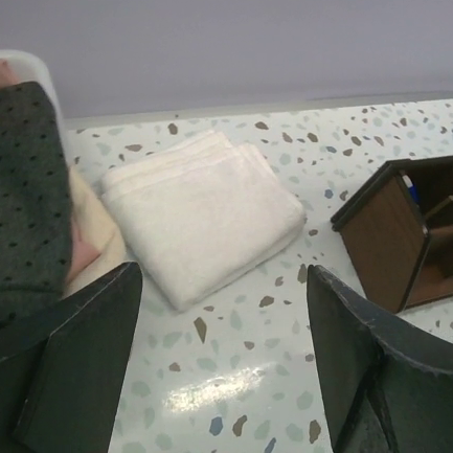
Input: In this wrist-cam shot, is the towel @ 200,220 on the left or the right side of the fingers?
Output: Going by the photo, left.
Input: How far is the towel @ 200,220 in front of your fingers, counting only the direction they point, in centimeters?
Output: About 21 centimeters along the axis.
